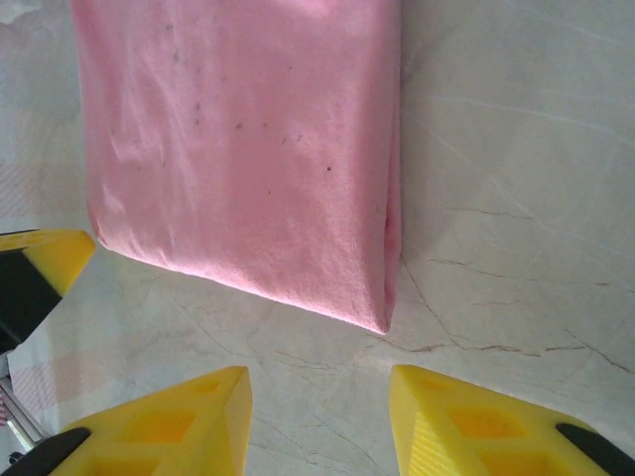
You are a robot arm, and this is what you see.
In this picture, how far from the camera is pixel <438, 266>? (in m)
0.122 m, roughly.
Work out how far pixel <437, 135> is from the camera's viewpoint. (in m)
I'd estimate 0.117 m.
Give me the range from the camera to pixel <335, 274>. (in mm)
Pixel <335, 274> sits about 135 mm away.
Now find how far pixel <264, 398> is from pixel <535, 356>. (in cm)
About 12.5 cm apart.
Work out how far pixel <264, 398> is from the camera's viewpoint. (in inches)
Maybe 7.4 in.
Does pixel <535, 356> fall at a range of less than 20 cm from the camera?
yes
